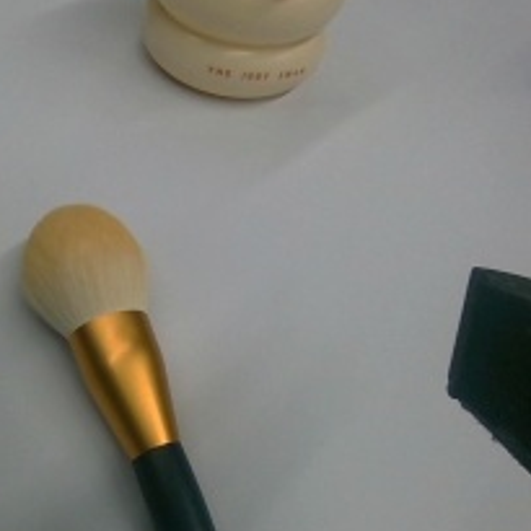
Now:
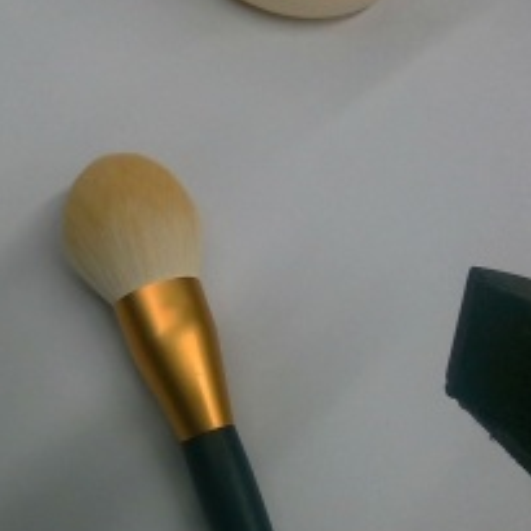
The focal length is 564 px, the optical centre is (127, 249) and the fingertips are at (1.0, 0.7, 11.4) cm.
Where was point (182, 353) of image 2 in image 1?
[131, 377]
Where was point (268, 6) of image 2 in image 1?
[205, 87]
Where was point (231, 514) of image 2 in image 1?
[178, 524]
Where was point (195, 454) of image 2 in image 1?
[144, 470]
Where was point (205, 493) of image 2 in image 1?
[154, 506]
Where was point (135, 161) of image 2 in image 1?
[88, 210]
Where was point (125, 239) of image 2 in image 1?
[79, 275]
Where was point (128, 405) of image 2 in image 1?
[81, 429]
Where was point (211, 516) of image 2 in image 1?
[159, 529]
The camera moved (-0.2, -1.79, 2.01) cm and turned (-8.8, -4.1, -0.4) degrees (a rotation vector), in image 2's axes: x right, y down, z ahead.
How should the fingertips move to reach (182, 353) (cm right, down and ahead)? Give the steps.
In image 1: (131, 377)
Lens distortion: small
Without the rotation = (131, 377) rotated by (8.8, 4.1, 0.4) degrees = (170, 289)
Parallax in y = 289 - 353 = -64 px
Pixels from centre = 289 - 249 = 40 px
Depth = (focal length × move down - pixels from centre × move ahead) / parallax = (564 × (-1.79) - 40 × 2.01) / (-64) = (-1009.56 - 80.4) / (-64) = -1089.96 / (-64) = 17.0 cm
Right of the camera = (x - centre x) × depth / focal length = (182 - 127) × 17.0 / 564 = 1.7 cm
Down from the camera = (y - centre y) × depth / focal length = (353 - 249) × 17.0 / 564 = 3.1 cm
From the fingertips = (right, down, depth) - fingertips = (1.7, 3.1, 17.0) - (1.0, 0.7, 11.4) = (0.7, 2.4, 5.6) cm
Would closing now pinch that exact spot? no
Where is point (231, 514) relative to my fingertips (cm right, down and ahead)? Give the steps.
In image 1: (178, 524)
Lens distortion: small
Without the rotation = (178, 524) rotated by (8.8, 4.1, 0.4) degrees = (213, 426)
Parallax in y = 426 - 514 = -88 px
Pixels from centre = 426 - 249 = 177 px
Depth = (focal length × move down - pixels from centre × move ahead) / parallax = (564 × (-1.79) - 177 × 2.01) / (-88) = (-1009.56 - 355.77) / (-88) = -1365.33 / (-88) = 15.5 cm
Right of the camera = (x - centre x) × depth / focal length = (231 - 127) × 15.5 / 564 = 2.9 cm
Down from the camera = (y - centre y) × depth / focal length = (514 - 249) × 15.5 / 564 = 7.3 cm
From the fingertips = (right, down, depth) - fingertips = (2.9, 7.3, 15.5) - (1.0, 0.7, 11.4) = (1.9, 6.6, 4.1) cm
Would closing now pinch that exact spot? no
